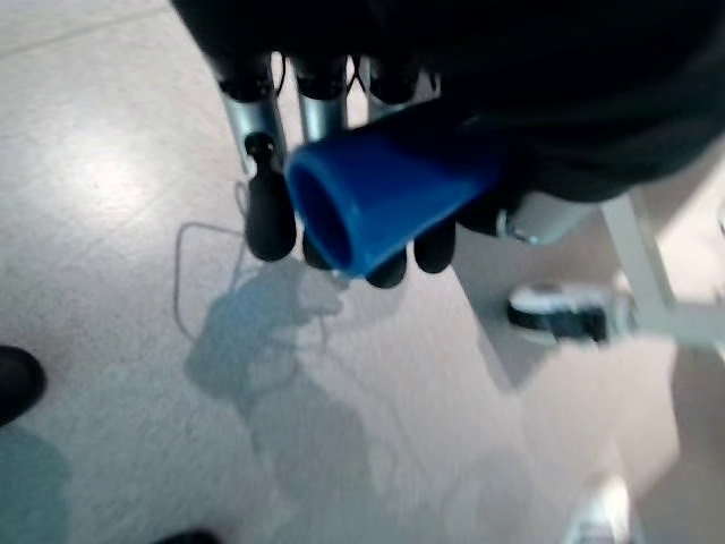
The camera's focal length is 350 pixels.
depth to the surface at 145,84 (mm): 342
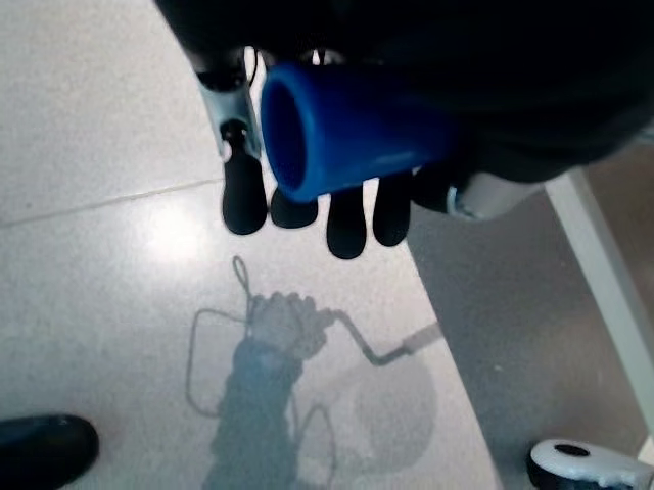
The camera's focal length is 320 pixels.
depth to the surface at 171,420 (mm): 345
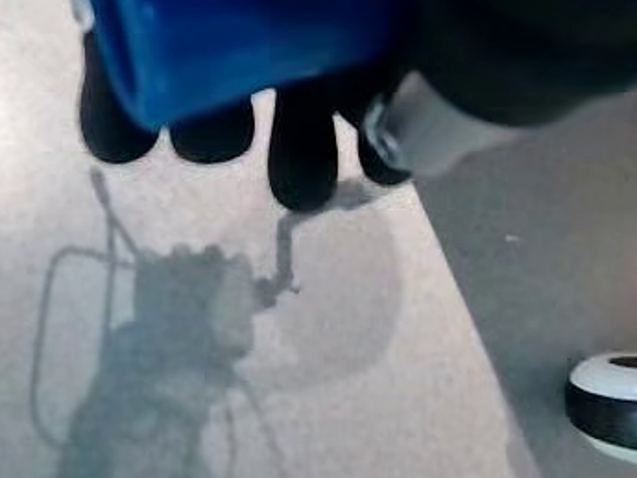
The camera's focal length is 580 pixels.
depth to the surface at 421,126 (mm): 126
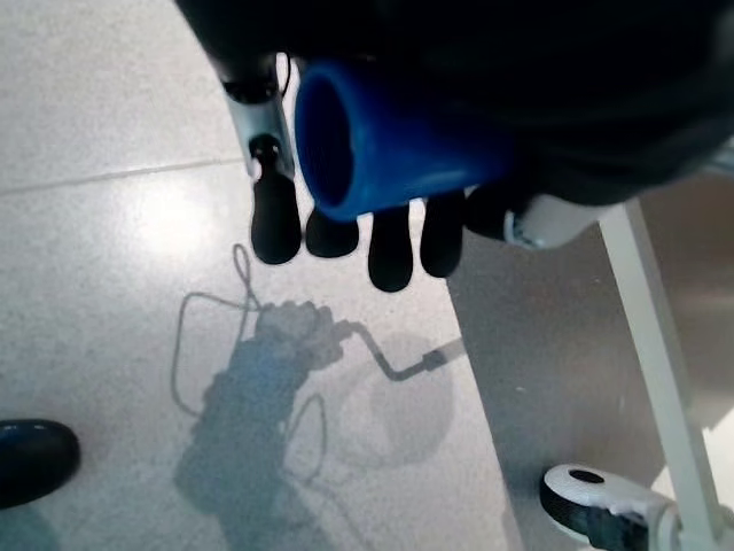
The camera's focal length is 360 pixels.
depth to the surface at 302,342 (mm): 413
